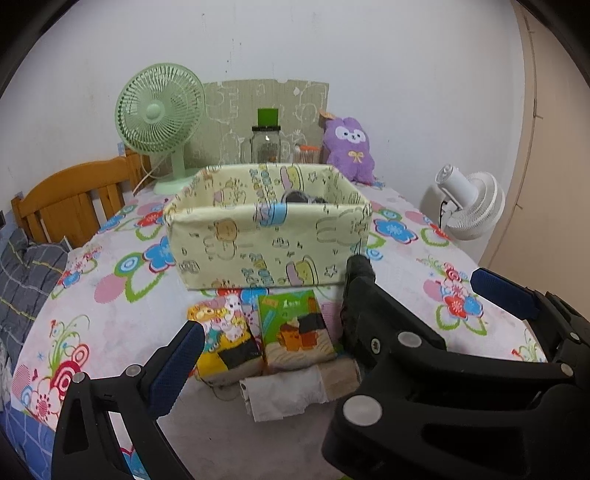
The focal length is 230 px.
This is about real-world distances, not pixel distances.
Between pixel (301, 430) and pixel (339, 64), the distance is 80.4 cm.
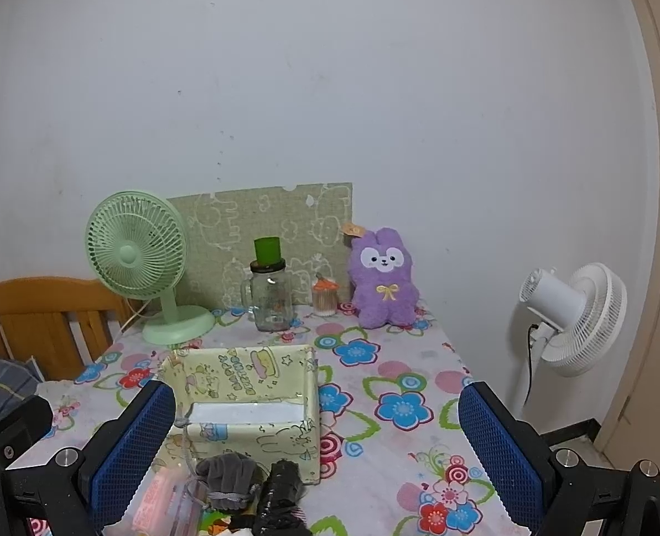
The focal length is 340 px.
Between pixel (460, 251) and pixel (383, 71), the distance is 47.0 cm.
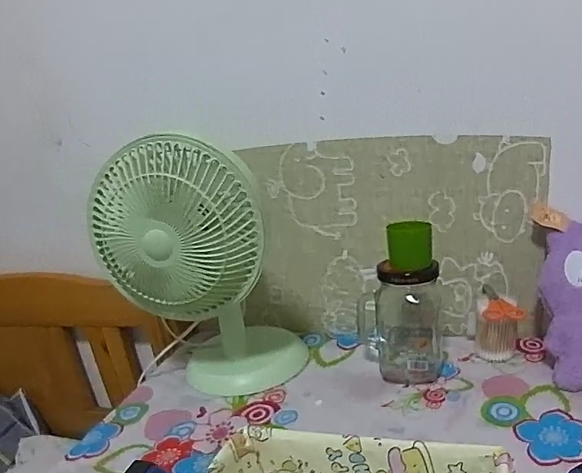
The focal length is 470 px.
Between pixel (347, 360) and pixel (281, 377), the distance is 9.5 cm.
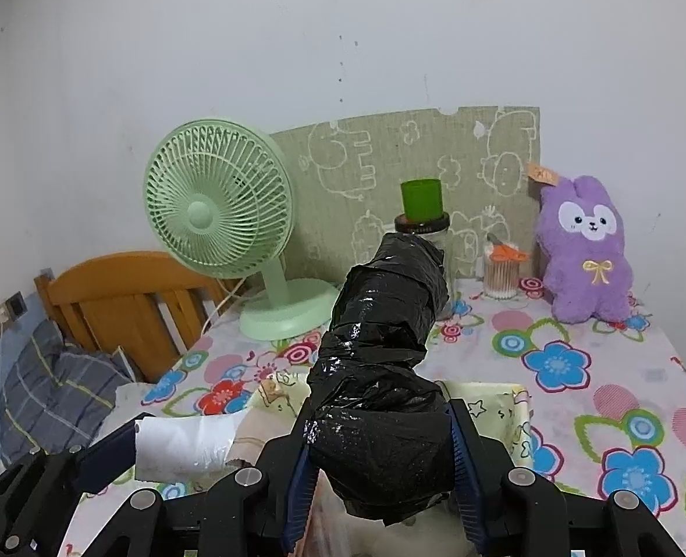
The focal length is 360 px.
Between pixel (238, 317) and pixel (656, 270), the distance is 76.2 cm.
